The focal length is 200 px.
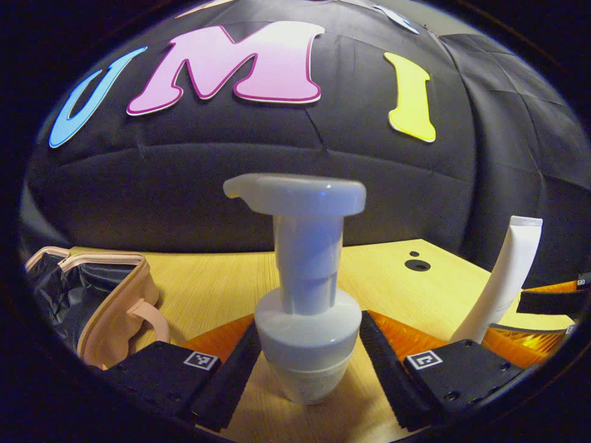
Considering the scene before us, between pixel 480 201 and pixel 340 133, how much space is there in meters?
0.540

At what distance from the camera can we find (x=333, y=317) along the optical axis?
0.086 metres

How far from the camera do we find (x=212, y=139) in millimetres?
284

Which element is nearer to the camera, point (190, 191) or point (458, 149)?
point (190, 191)

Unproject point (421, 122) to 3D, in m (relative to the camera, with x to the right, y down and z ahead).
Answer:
(0.287, -0.273, 0.344)

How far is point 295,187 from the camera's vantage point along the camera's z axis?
2.41 inches

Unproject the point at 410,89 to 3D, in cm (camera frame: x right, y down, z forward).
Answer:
(25.6, -36.2, 30.8)

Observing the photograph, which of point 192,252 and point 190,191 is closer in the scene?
point 190,191

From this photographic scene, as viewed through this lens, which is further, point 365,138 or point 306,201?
point 365,138

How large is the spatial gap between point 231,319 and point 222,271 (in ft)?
0.458

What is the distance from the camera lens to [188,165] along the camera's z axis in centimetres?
29.4

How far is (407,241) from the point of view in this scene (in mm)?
473

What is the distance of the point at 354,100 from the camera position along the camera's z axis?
302 millimetres

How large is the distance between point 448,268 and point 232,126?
1.678 ft

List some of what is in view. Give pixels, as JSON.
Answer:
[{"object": "pink soft-sided suitcase", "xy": [105, 307]}]

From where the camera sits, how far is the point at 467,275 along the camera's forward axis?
10.76 inches

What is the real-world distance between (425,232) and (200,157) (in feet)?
1.911

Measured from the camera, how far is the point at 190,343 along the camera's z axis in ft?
0.270
